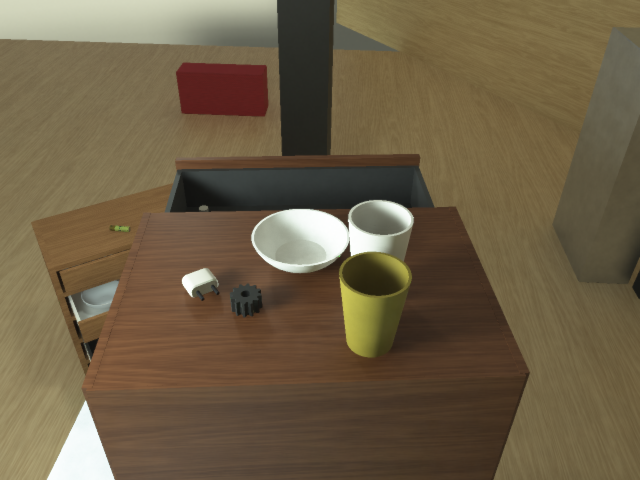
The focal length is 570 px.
Depth to the gear at (246, 300), please. (Unit: m) A rough figure will do. Digits only.
Answer:
0.64
Taking depth into account, what's the distance between the point at (442, 8) and the point at (352, 213), in m? A rough figure will do. Digits only.
Answer:
4.33
Depth to the cup at (369, 311), please. (Unit: m) A rough figure will do. Digits only.
Answer:
0.55
is the plug at (200, 283) further away than 2m from cam
Answer:
no
